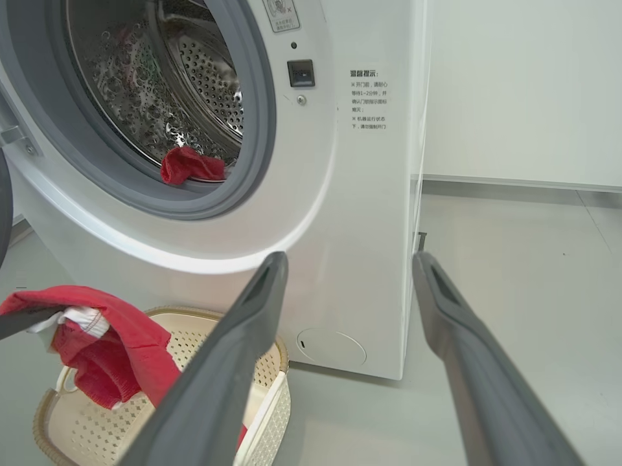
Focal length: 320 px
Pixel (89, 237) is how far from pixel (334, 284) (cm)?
36.3 centimetres
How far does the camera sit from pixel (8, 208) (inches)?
16.5 inches
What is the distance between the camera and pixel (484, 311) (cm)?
58.1 centimetres
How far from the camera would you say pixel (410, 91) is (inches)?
9.7 inches
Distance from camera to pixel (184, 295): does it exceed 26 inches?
No
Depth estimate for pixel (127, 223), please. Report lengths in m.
0.461 metres
